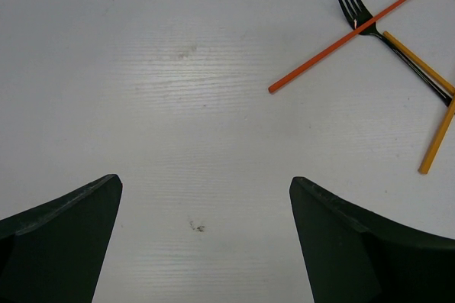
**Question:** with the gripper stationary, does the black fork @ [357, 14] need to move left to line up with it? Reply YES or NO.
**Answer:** YES.

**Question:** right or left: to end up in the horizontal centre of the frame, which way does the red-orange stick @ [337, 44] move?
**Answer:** left

